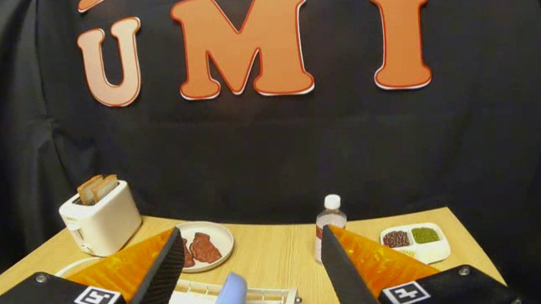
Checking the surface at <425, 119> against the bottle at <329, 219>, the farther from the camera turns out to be the surface at <425, 119>.
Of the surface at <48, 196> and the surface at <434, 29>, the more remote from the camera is the surface at <48, 196>.
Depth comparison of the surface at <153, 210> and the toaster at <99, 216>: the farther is the surface at <153, 210>.
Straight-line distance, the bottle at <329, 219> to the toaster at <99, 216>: 48.3 cm.
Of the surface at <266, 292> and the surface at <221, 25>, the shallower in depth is the surface at <266, 292>.
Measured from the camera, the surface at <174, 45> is 63.1 cm away.
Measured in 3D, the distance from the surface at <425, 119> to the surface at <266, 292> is 56.6 cm.
